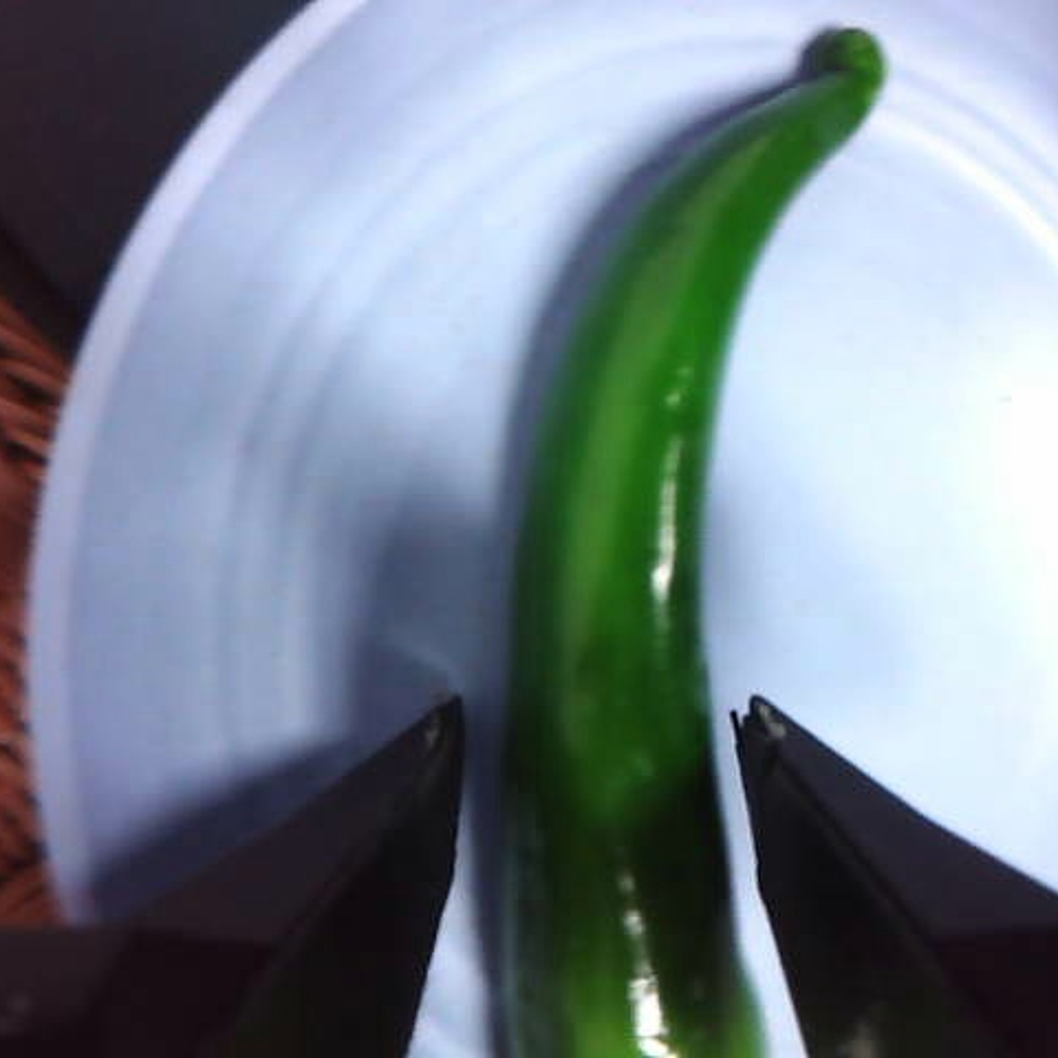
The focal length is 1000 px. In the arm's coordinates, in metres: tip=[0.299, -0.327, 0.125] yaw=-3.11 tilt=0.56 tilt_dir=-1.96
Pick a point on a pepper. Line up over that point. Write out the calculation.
Pepper: pixel (620, 935)
Where the gripper would land: (604, 732)
Error right in the image ≈ 0.001 m
Error up in the image ≈ -0.025 m
Image right, in the arm's axes = (cos(yaw), sin(yaw)) = (cos(-3.11), sin(-3.11)) = (-1.000, -0.032)
Image up, in the arm's axes = (-sin(yaw), cos(yaw)) = (0.032, -1.000)
Move = error right × image right + error up × image up = 0.001 × (-1.000, -0.032) + (-0.025) × (0.032, -1.000) = (-0.002, 0.025) m
Goal = tip + move = (0.299, -0.327) + (-0.002, 0.025) = (0.297, -0.302) m
Length of the move = √((-0.002)² + 0.025²) = 0.025 m
Already lined up (within 0.02 m)? 0.025 ≥ 0.02, so no
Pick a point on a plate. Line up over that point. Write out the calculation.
Plate: pixel (1001, 479)
Where the gripper would land: (604, 732)
Error right in the image ≈ 0.084 m
Error up in the image ≈ 0.043 m
Image right, in the arm's axes = (cos(yaw), sin(yaw)) = (cos(-3.11), sin(-3.11)) = (-1.000, -0.032)
Image up, in the arm's axes = (-sin(yaw), cos(yaw)) = (0.032, -1.000)
Move = error right × image right + error up × image up = 0.084 × (-1.000, -0.032) + 0.043 × (0.032, -1.000) = (-0.083, -0.046) m
Goal = tip + move = (0.299, -0.327) + (-0.083, -0.046) = (0.216, -0.373) m
Length of the move = √((-0.083)² + (-0.046)²) = 0.095 m
Already lined up (within 0.02 m)? 0.095 ≥ 0.02, so no
